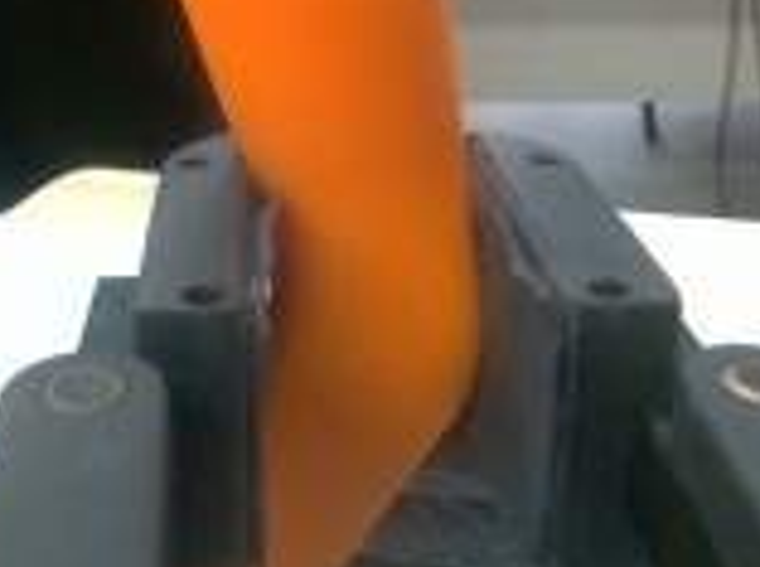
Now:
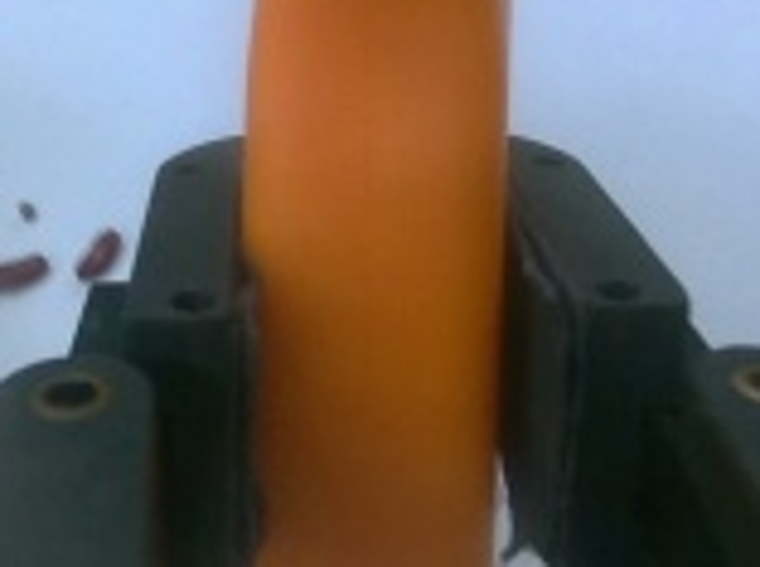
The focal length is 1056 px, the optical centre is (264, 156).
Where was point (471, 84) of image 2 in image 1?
moved
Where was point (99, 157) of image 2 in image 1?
out of view
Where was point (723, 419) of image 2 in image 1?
on the gripper
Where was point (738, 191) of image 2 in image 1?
out of view
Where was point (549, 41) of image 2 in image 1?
hidden
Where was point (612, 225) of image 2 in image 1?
on the gripper
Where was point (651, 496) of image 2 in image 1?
on the gripper
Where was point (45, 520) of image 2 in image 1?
on the gripper
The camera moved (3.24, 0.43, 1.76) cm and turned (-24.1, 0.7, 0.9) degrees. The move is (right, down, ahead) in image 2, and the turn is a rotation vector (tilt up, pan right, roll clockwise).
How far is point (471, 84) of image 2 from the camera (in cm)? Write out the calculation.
Match in image 1: it moved, so can't triangulate
Depth by eye ≈ 8.3 cm
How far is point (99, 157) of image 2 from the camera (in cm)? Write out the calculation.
Match in image 1: out of view, so can't triangulate
Depth by eye ≈ 31.5 cm
